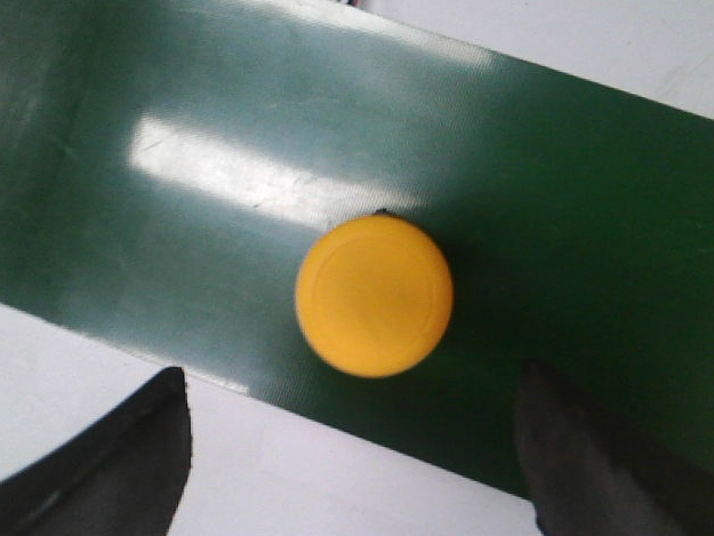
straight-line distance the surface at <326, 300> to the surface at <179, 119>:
10.6cm.
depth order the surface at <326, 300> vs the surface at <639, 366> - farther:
The surface at <639, 366>.
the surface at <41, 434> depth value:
29.5cm.
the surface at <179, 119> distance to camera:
20.7cm.
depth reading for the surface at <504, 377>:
20.4cm.
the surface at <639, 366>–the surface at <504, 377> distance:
4.6cm.
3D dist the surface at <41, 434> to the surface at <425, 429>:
20.9cm.
